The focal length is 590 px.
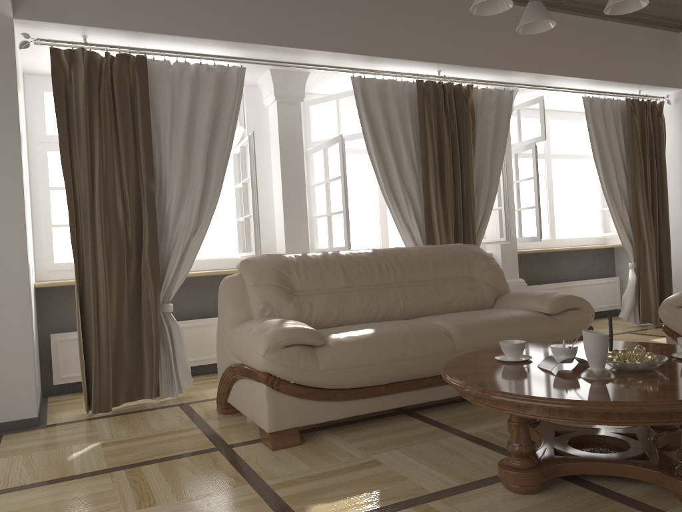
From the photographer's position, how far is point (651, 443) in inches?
88.5

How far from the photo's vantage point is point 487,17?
4.79 meters

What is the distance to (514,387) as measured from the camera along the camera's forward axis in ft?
6.49

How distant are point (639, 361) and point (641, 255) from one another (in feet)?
13.2

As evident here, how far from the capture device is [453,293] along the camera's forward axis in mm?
3738

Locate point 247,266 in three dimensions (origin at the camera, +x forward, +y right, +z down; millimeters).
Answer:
(3418, -542, 60)

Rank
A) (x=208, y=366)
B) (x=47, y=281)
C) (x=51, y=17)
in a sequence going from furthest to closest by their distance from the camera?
1. (x=208, y=366)
2. (x=47, y=281)
3. (x=51, y=17)

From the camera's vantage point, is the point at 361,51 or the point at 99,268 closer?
the point at 99,268

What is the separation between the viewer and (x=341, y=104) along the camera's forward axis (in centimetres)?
532

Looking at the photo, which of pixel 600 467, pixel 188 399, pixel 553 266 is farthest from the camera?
pixel 553 266

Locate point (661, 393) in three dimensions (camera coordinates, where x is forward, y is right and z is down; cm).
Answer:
(180, 98, 42)

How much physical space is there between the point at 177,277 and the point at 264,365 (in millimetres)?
1474

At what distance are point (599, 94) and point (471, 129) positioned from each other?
162cm

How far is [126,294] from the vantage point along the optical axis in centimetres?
366

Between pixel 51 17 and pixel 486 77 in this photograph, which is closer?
pixel 51 17

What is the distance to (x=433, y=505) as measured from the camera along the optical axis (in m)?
2.02

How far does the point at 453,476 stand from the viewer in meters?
2.26

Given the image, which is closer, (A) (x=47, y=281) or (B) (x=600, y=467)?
(B) (x=600, y=467)

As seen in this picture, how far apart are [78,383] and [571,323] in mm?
3359

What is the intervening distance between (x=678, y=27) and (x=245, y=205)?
4.55m

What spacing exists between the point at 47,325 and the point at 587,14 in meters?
5.09

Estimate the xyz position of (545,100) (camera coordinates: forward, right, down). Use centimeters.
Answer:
(597, 206, -157)

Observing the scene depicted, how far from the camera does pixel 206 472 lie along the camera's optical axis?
2460 millimetres
